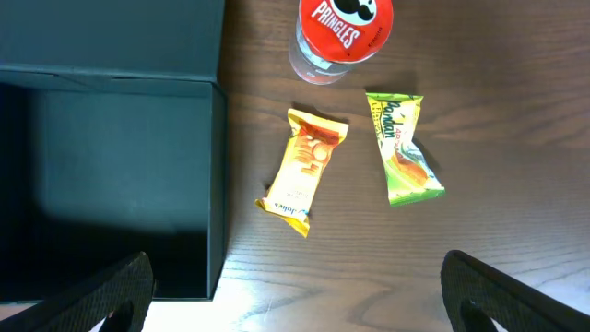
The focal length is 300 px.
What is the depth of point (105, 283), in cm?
7.3
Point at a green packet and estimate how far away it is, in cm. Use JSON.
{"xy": [415, 185], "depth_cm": 30.8}
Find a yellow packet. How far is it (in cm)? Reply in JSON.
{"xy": [318, 134], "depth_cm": 30.4}
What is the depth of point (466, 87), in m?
0.33
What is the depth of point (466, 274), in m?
0.08
